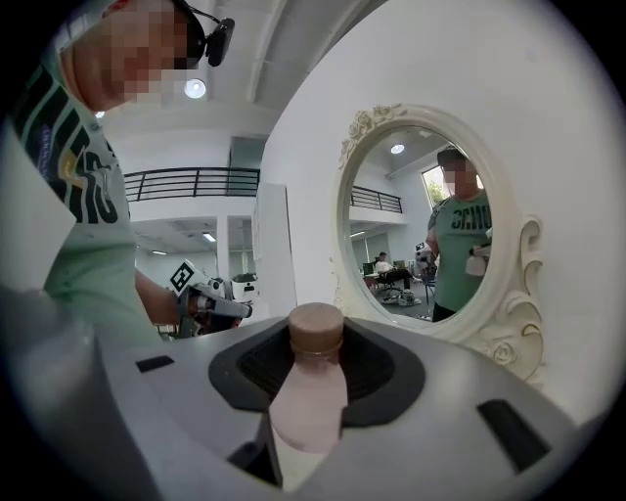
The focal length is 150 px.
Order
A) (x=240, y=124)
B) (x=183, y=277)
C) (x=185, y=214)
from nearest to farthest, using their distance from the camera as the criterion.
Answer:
1. (x=183, y=277)
2. (x=185, y=214)
3. (x=240, y=124)

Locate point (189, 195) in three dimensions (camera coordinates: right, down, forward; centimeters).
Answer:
(-301.3, -125.0, 277.7)

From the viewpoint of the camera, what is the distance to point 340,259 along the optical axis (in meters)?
0.556

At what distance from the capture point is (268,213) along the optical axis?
1.227 meters

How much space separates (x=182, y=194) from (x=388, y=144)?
4282 mm

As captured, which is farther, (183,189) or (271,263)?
(183,189)

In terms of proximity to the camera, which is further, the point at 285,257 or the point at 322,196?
the point at 285,257

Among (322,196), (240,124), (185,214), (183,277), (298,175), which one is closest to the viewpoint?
(183,277)

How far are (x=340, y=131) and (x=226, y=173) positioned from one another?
13.264 feet

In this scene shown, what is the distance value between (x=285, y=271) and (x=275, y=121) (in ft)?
16.103

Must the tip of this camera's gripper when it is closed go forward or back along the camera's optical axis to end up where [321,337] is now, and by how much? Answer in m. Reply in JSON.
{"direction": "back", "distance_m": 0.022}

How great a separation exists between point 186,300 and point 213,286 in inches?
2.99

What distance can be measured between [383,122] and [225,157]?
473.5 cm

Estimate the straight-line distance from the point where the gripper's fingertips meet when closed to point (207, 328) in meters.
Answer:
0.298

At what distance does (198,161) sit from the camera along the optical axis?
3045 millimetres

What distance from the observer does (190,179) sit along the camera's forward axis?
284.6 centimetres

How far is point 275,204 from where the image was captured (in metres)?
1.267

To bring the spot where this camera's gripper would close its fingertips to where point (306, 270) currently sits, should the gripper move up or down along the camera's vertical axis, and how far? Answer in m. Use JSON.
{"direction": "down", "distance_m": 0.098}

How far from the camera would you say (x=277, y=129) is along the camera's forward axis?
5.853ft

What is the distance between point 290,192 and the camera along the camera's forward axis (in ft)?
4.029

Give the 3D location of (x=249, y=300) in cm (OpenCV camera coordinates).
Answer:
(-82.0, 66.3, 169.2)

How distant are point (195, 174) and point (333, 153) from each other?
4161 millimetres

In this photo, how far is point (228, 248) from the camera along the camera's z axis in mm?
2932

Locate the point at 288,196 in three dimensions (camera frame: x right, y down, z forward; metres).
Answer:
(-0.252, -0.468, 1.288)

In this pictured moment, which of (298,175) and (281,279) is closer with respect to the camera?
(298,175)

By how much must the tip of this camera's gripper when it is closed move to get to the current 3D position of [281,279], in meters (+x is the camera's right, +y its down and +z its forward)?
(-0.279, 0.209, 1.081)

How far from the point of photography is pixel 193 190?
112.03 inches
